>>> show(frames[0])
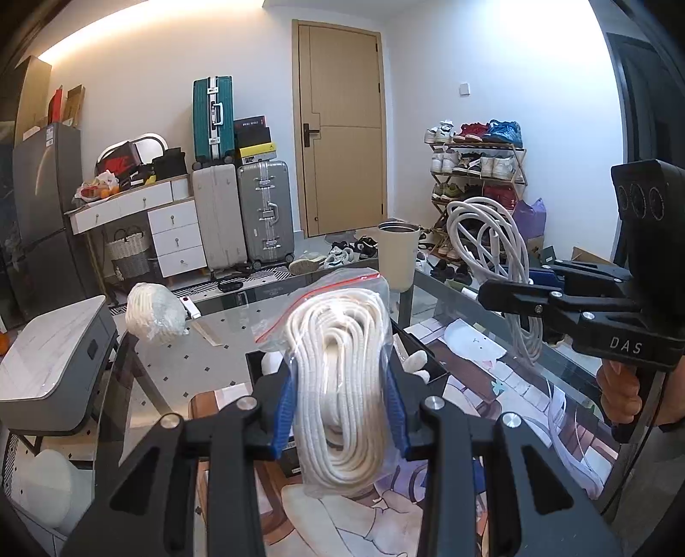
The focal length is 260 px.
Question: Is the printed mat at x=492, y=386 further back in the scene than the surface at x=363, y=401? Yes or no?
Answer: yes

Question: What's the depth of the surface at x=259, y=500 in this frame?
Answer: approximately 17.5 cm

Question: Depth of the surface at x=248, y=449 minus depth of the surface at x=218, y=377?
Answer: approximately -27.0 cm

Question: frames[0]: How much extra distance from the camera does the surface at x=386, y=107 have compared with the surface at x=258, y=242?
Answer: approximately 42.3 cm

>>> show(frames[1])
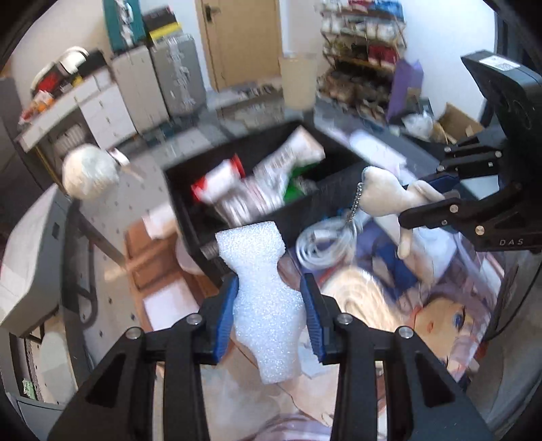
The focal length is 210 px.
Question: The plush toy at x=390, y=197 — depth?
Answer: approximately 13.7 cm

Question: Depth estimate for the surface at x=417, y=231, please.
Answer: approximately 21.0 cm

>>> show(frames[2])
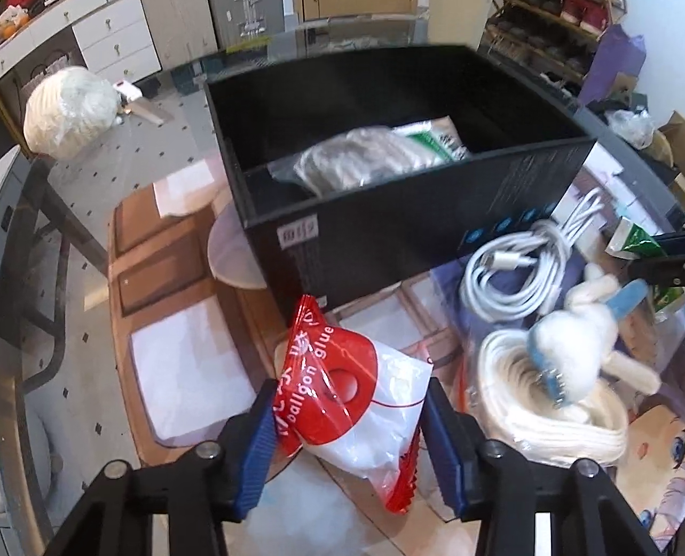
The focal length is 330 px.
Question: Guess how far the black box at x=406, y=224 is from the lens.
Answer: approximately 12.3 cm

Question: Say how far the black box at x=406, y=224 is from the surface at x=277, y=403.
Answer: approximately 8.0 cm

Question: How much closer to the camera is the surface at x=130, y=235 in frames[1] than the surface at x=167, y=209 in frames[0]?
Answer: 114.4 cm

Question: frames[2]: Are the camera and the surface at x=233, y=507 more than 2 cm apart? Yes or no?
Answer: yes

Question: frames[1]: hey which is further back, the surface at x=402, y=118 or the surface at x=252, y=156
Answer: the surface at x=402, y=118

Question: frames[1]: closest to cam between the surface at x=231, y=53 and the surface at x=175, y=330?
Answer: the surface at x=175, y=330

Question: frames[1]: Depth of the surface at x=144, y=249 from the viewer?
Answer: approximately 22.2 cm

